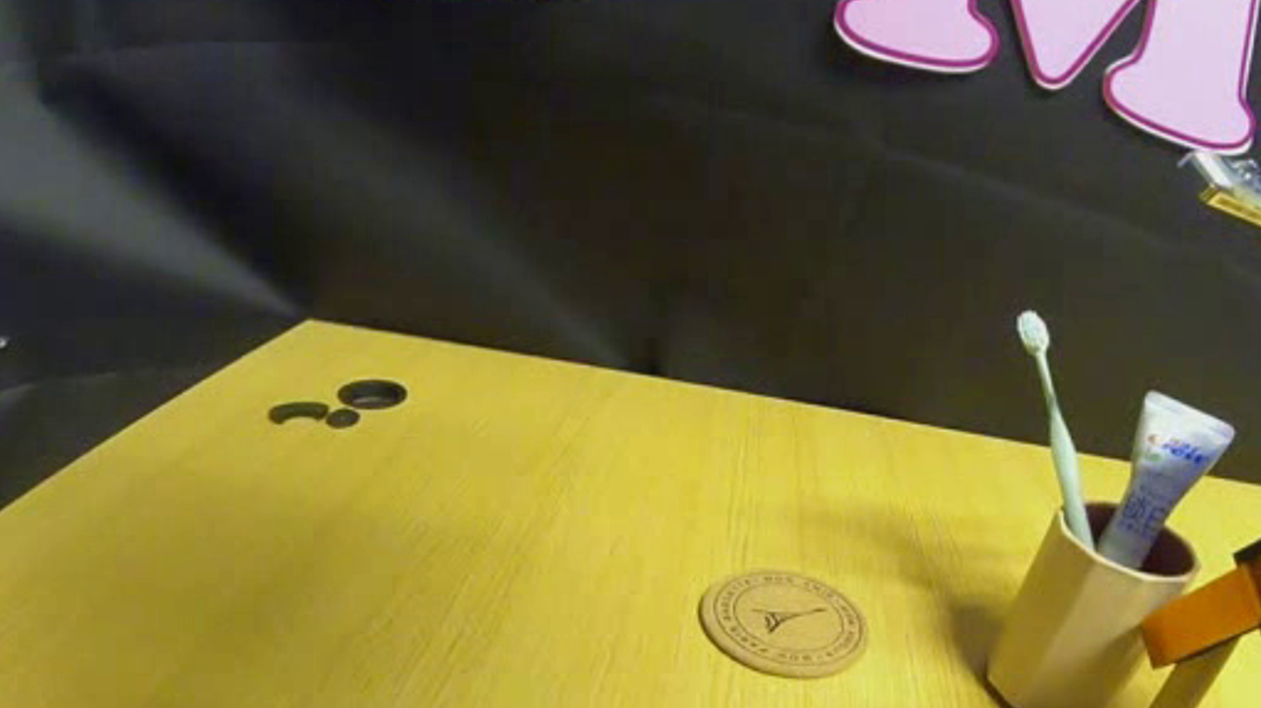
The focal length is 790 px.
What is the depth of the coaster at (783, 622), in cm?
42.1
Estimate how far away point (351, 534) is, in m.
0.41
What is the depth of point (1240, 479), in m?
0.62
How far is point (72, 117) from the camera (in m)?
0.50
